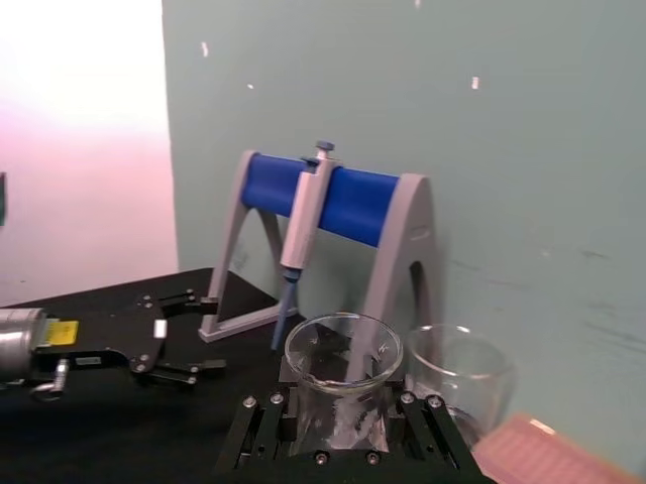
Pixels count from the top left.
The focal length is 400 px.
Query: Report the depth value at point <350, 207>.
Result: Approximately 15.7 inches
Query: Which is nearer in depth, point <241, 22> or point <588, 62>?
Result: Point <588, 62>
Query: Estimate the distance that separates point <350, 207> and point <588, 62>.
Result: Approximately 9.0 inches
